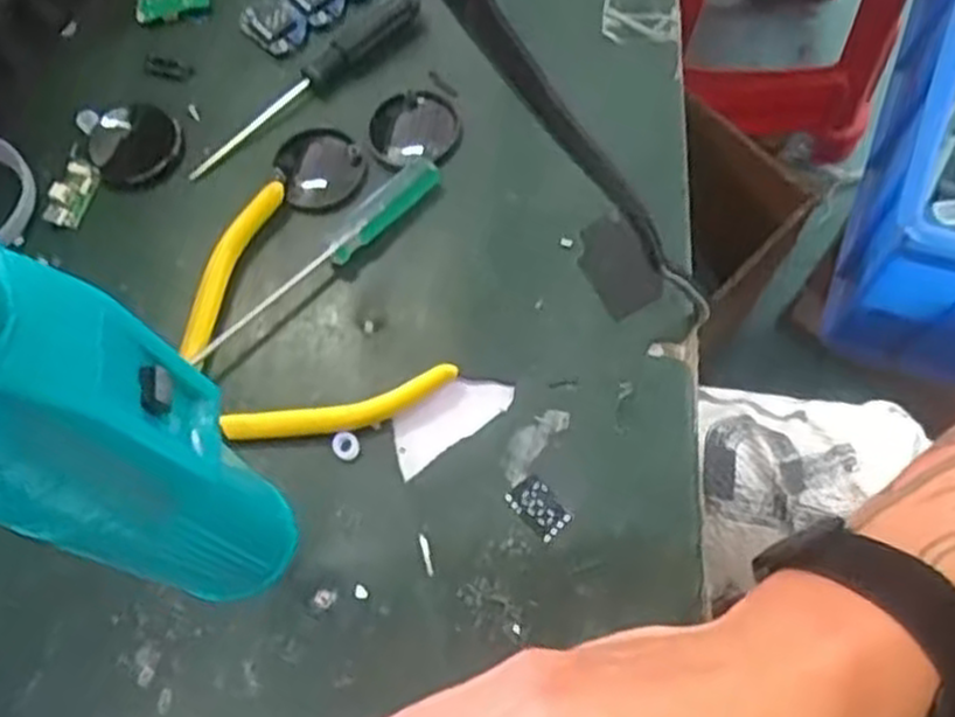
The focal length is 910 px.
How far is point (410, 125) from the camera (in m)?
0.366
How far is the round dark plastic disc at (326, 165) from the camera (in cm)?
36.8
